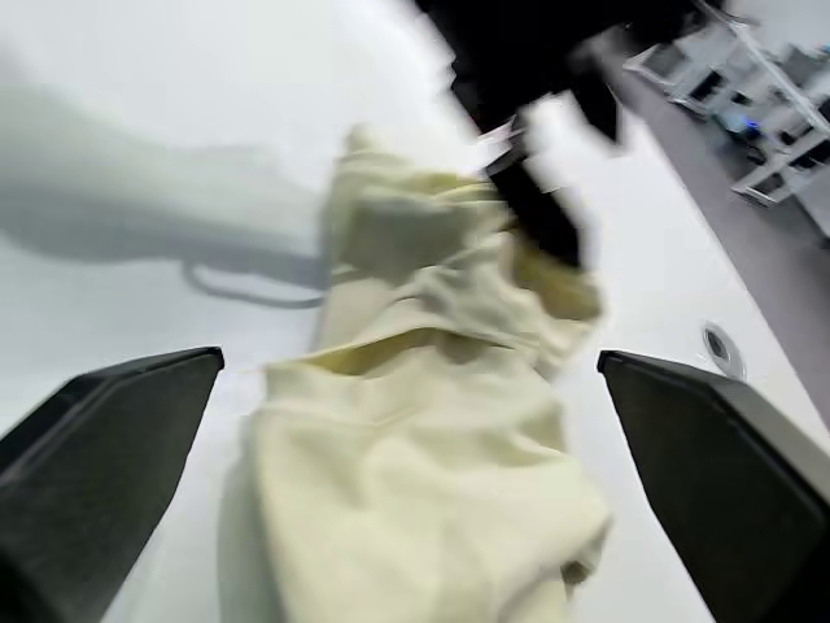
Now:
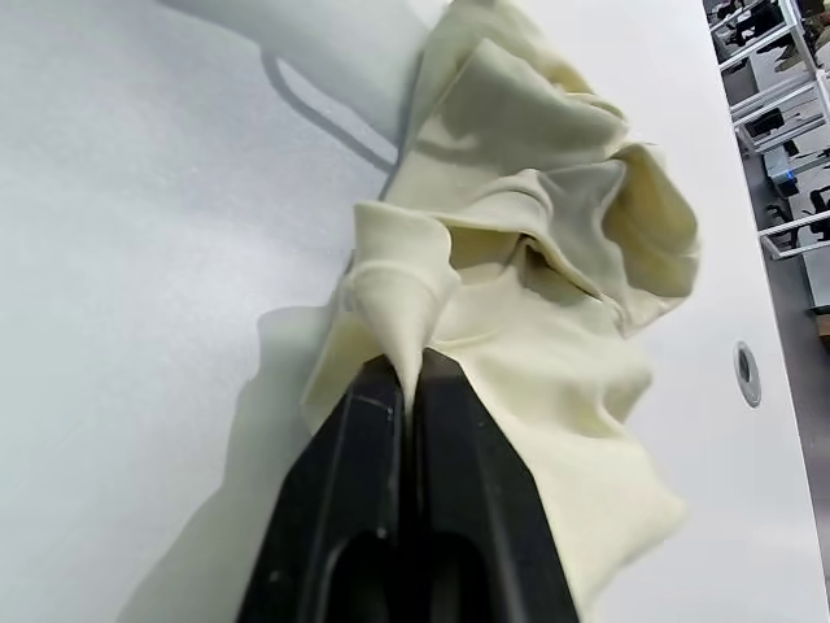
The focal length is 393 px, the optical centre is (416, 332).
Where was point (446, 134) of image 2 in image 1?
[354, 267]
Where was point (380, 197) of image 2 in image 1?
[316, 332]
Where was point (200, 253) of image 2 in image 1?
hidden
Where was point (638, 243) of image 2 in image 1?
[552, 287]
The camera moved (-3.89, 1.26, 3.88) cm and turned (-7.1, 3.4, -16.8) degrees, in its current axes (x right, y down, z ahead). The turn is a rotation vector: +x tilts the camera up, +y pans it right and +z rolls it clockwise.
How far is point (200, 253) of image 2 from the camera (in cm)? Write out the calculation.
In image 1: hidden, so can't triangulate
Estimated depth: about 10.5 cm
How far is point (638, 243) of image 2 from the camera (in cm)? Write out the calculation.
In image 1: (552, 287)
Lens distortion: small
Without the rotation = (552, 287) rotated by (7.1, -3.4, 16.8) degrees = (543, 277)
Disparity in x = 543 - 638 = -95 px
Pixels from centre = 543 - 416 = 127 px
Depth = (focal length * move right - pixels from centre * move ahead) / disparity = (393 * (-3.89) - 127 * 3.88) / (-95) = (-1528.77 - 492.76) / (-95) = -2021.53 / (-95) = 21.3 cm
